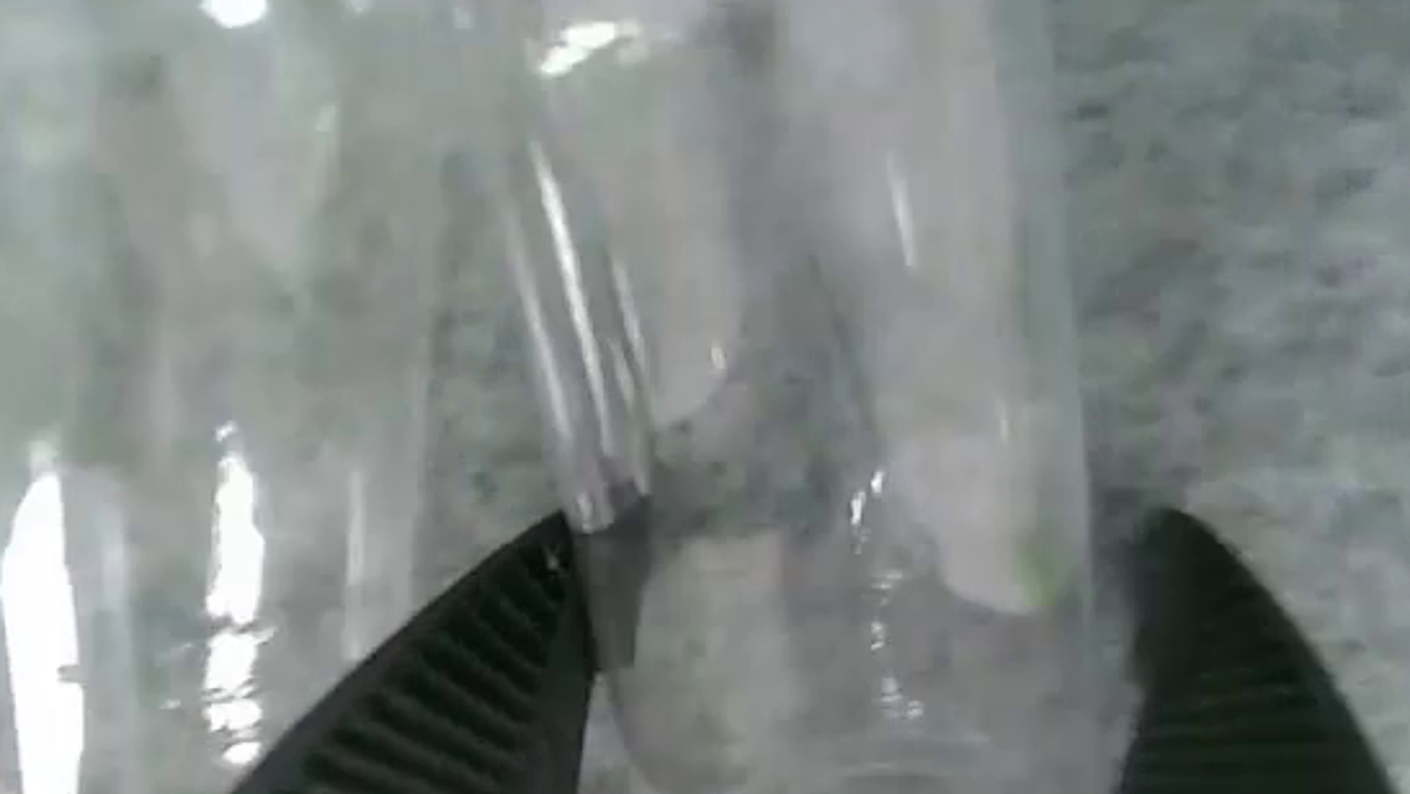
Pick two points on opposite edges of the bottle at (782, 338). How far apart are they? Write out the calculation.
Physical size ≈ 5.1 cm
Edges: (534, 361), (1071, 313)
Size in the image = √((1071 - 534)² + (361 - 313)²) = 539 px
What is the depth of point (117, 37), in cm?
10.7
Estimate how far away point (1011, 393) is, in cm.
10.7
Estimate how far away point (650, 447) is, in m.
0.109
